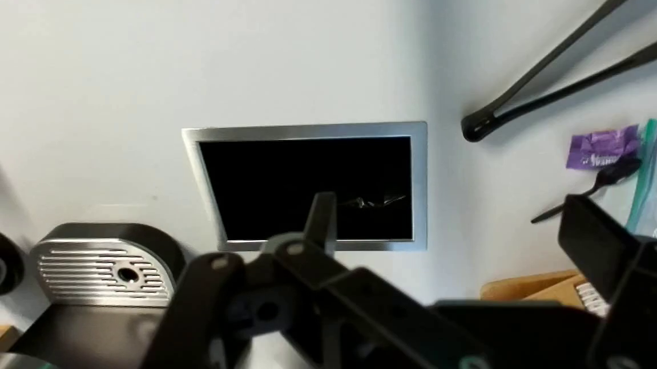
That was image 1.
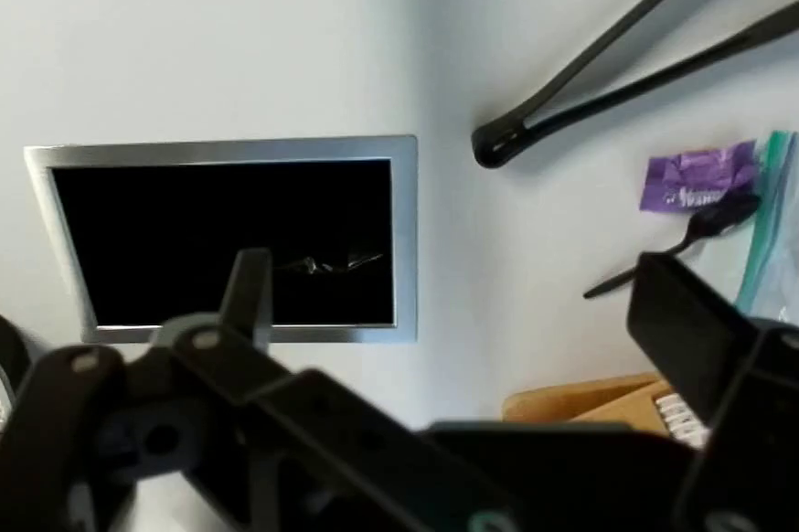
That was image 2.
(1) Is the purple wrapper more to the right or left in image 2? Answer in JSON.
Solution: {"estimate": "right"}
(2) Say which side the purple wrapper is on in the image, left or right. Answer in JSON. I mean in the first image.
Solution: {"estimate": "right"}
